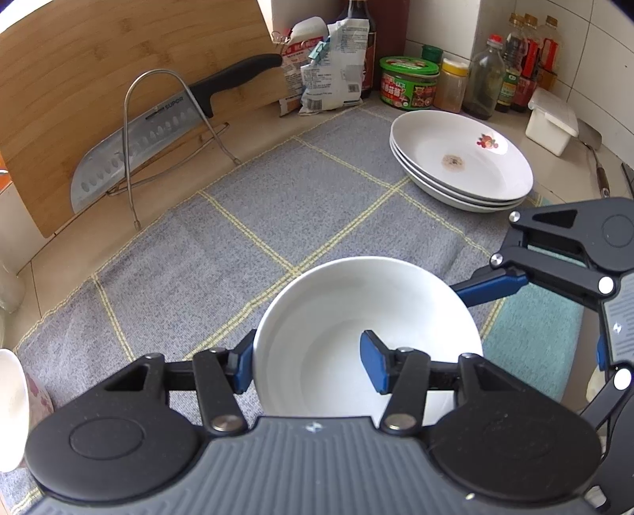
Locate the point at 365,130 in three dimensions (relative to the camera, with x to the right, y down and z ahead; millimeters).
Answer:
(73, -192, 384)

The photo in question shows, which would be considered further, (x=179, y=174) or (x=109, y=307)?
(x=179, y=174)

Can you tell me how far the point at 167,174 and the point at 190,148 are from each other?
59 mm

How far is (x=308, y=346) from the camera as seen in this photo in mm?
155

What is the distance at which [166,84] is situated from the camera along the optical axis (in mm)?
239

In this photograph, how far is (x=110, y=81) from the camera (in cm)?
20.1

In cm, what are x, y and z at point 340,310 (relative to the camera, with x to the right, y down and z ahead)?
(1.4, 2.5, 16.3)

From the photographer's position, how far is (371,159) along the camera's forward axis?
34.1 centimetres

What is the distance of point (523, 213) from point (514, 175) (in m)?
0.226

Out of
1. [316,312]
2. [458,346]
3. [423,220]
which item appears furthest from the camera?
[423,220]

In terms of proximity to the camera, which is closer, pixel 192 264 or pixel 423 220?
pixel 192 264

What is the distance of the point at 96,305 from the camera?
0.732ft

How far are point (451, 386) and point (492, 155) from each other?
1.139 feet

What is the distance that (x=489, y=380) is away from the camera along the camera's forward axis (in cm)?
7.8

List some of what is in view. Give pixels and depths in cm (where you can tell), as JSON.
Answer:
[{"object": "teal cloth", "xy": [535, 337], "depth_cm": 20.2}, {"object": "white lidded box", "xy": [551, 123]}, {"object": "bamboo board", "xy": [99, 79], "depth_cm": 19.2}, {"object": "white bowl", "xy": [337, 313], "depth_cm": 16.3}, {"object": "cleaver", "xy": [131, 147], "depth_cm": 24.1}]

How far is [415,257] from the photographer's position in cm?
25.4

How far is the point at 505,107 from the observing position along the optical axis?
1.531ft

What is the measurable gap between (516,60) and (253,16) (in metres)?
0.514
